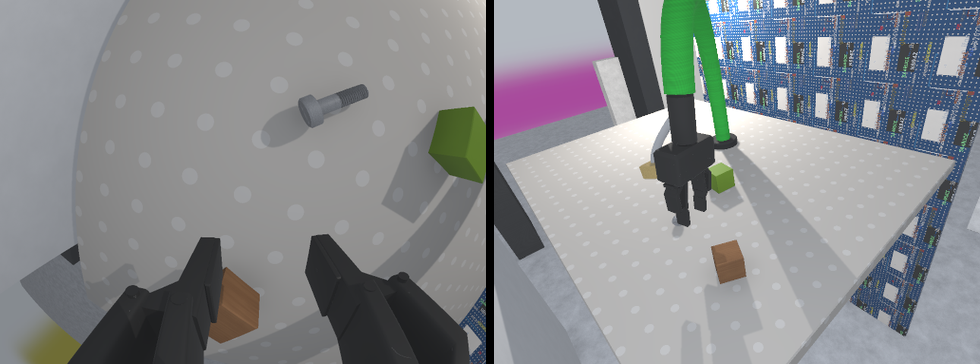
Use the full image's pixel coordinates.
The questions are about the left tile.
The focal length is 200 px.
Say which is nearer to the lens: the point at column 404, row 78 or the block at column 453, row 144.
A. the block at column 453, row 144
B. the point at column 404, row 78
A.
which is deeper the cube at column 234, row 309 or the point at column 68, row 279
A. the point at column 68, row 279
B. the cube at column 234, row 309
A.
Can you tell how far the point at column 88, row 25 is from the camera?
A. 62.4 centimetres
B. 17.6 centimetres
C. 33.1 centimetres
B.
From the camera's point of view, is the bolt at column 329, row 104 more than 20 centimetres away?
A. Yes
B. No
B.
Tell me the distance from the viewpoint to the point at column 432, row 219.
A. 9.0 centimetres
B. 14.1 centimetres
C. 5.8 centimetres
B.
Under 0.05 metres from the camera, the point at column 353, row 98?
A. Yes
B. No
B.
